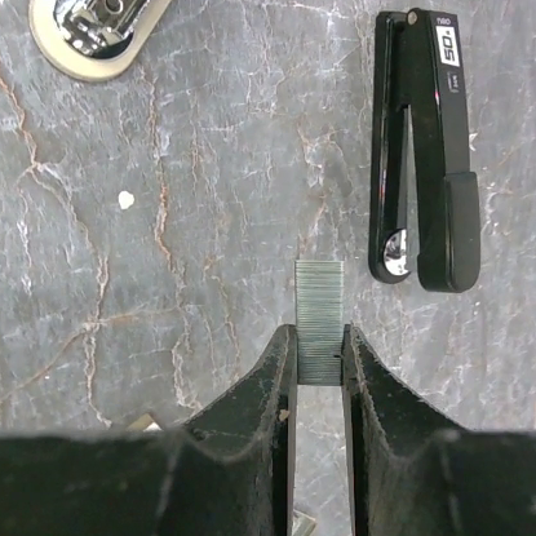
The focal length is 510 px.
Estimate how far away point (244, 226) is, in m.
0.252
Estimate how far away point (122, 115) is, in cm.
20.6
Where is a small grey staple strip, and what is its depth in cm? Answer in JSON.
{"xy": [319, 280], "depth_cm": 13.0}
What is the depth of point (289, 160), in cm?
25.8
